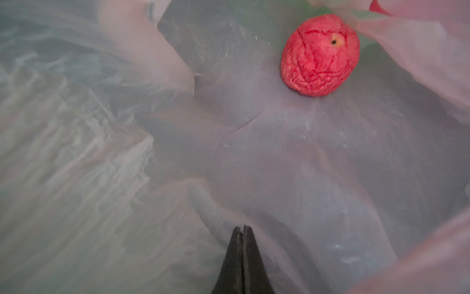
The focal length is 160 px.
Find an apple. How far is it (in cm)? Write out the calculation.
Location: (320, 54)
Opposite edges: (293, 33), (345, 80)
Span in the image = sqrt((345 - 293)**2 + (80 - 33)**2) = 70 px
Real span ~ 7.3 cm
Distance from the camera = focal length * real span / span in the image = 160 * 7.3 / 70 = 16.7 cm
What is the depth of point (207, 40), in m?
0.21
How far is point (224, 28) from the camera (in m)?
0.22
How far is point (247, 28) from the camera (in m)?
0.22
